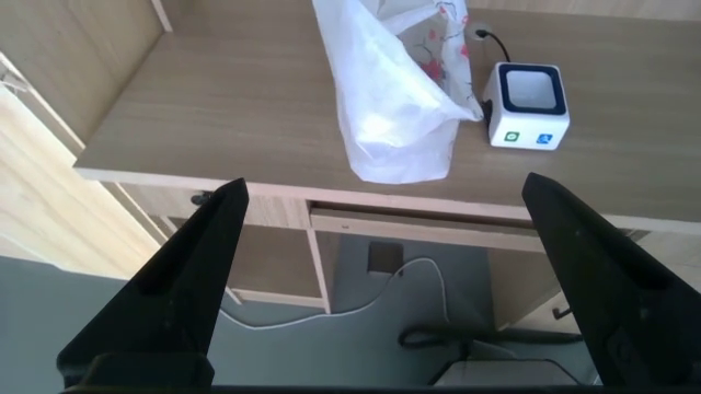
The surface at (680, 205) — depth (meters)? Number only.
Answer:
0.479
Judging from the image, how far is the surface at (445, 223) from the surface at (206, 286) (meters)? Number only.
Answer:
0.502
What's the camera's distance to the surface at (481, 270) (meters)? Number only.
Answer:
1.173
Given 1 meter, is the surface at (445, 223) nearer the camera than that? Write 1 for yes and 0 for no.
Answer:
1
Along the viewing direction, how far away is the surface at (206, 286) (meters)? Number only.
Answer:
0.101
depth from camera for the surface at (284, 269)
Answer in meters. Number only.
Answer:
1.056
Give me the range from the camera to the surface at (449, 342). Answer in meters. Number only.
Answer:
1.054
